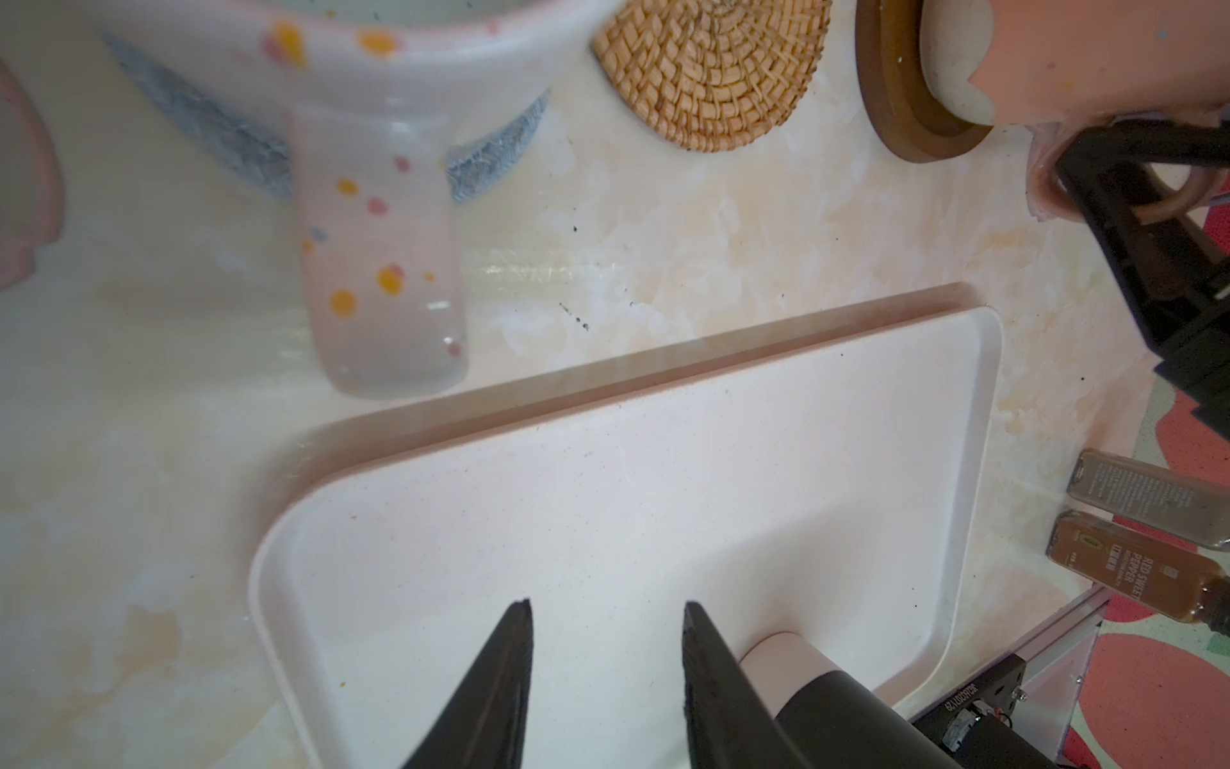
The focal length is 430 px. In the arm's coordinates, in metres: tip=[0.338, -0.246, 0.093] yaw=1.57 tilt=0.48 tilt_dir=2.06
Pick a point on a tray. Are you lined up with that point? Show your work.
Tray: at (731, 467)
Where the gripper would land: (523, 472)
Offset right in the picture ≈ 0.100 m
Offset up in the picture ≈ -0.017 m
Picture right, in the arm's axes = (cos(yaw), sin(yaw)) = (cos(1.57), sin(1.57)) = (0.001, 1.000)
Picture up, in the arm's axes = (-sin(yaw), cos(yaw)) = (-1.000, 0.001)
Move = offset right × picture right + offset up × picture up = 0.100 × (0.001, 1.000) + (-0.017) × (-1.000, 0.001) = (0.017, 0.100) m
New position = tip + move = (0.338, -0.246) + (0.017, 0.100) = (0.355, -0.146) m
Length of the move = √(0.017² + 0.100²) = 0.101 m
Lined up (within 0.02 m)? 0.101 ≥ 0.02, so no
